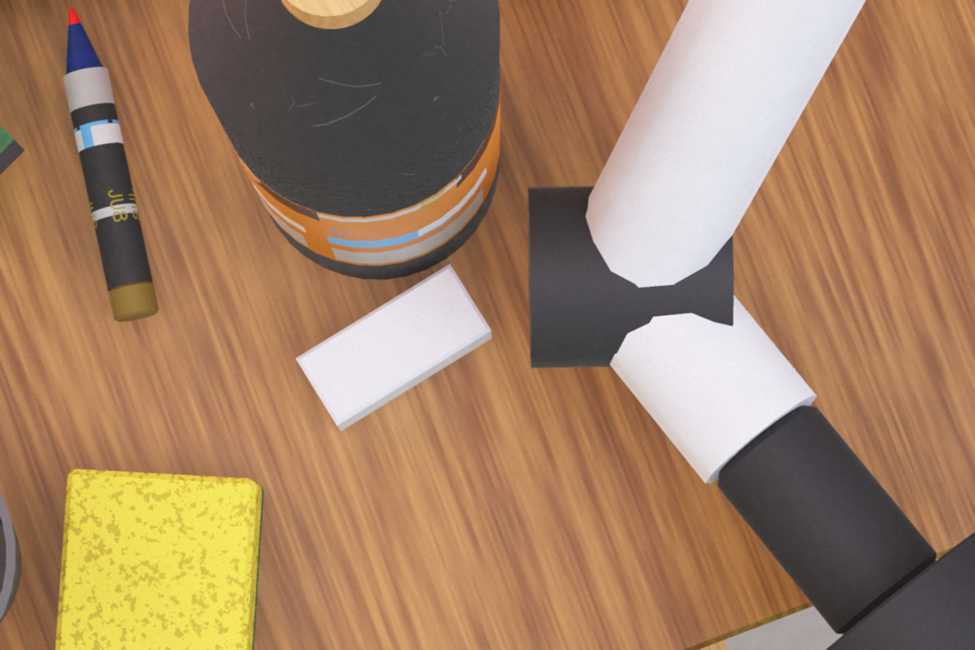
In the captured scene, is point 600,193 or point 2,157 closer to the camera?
point 600,193

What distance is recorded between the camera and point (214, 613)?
101.1cm

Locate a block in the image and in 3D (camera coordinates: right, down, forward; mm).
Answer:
(394,347), at (-32, 8, 1025)

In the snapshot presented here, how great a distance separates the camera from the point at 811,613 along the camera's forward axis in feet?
5.794

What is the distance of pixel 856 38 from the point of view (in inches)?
41.95

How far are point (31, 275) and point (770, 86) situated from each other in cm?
31.0

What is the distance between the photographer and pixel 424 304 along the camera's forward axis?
1.026 m

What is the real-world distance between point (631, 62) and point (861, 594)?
234 mm

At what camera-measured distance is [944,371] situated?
105.2 centimetres

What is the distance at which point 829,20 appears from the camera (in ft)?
2.827

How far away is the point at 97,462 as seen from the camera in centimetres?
105.0

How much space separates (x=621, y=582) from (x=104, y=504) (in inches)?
7.24

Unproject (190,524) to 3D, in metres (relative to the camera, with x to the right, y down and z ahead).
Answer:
(-0.102, 0.069, 1.015)

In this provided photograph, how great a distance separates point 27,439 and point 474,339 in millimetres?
165

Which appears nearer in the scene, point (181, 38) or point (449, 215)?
point (449, 215)

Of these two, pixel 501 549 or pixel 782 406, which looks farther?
pixel 501 549

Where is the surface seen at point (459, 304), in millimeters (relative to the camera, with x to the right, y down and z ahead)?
(-10, -7, 1026)

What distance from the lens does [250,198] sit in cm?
106.0
